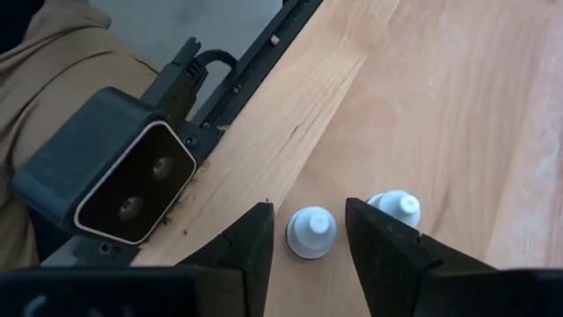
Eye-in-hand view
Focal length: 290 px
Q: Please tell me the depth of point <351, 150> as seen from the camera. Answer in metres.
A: It's 0.150 m away.
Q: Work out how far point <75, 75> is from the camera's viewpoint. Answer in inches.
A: Maybe 16.2 in.
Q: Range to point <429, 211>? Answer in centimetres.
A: Depth: 13.8 cm.
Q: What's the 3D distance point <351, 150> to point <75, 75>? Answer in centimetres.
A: Just about 44.1 cm.
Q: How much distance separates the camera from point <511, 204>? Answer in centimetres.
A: Estimated at 14.1 cm.
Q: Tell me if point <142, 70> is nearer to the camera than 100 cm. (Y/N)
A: Y
